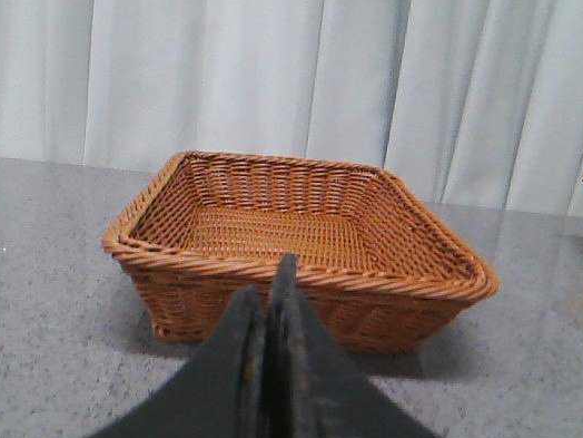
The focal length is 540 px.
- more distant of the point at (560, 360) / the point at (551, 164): The point at (551, 164)
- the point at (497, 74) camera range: 77.0 centimeters
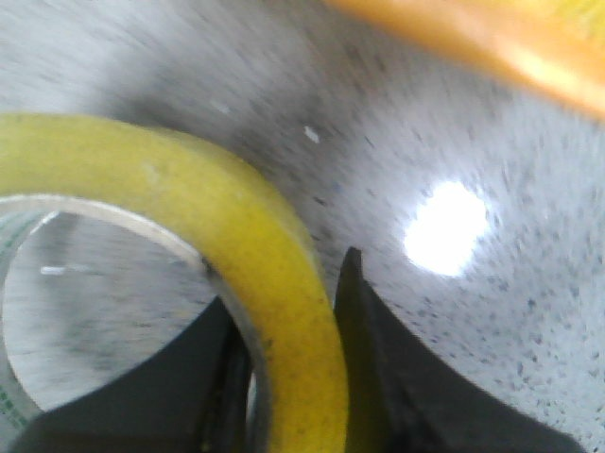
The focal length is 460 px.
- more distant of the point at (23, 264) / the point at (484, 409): The point at (23, 264)
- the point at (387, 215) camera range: 17.1 centimeters
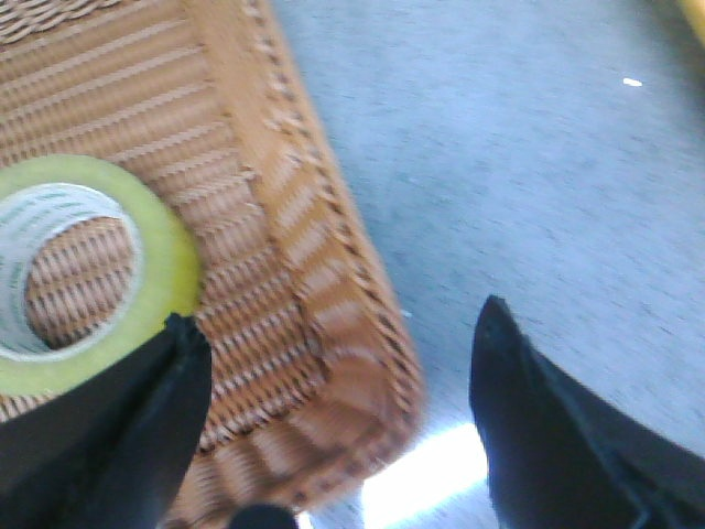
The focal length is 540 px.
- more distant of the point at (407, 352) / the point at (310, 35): The point at (310, 35)
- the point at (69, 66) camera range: 32.5 centimeters
